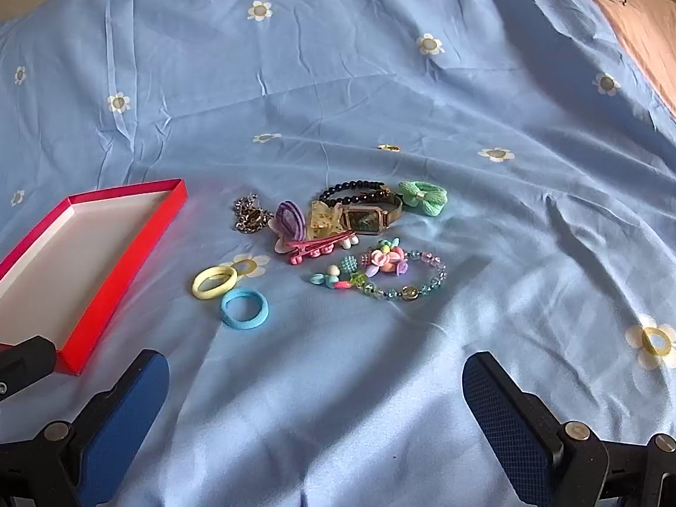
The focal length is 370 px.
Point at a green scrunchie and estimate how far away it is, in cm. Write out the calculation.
Pixel: (417, 193)
Opposite edges: (398, 186), (444, 205)
Apparent size = √((444 - 398)² + (205 - 186)²) = 50 px
Real size ≈ 4.5 cm
Distance from the camera = focal length × real size / apparent size = 370 × 4.5 / 50 = 33.3 cm
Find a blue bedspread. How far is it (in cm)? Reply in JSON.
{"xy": [317, 468], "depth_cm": 14.8}
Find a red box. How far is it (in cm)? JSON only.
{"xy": [60, 285], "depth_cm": 33.3}
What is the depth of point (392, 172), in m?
0.388
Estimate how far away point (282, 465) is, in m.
0.155
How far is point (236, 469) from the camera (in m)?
0.156
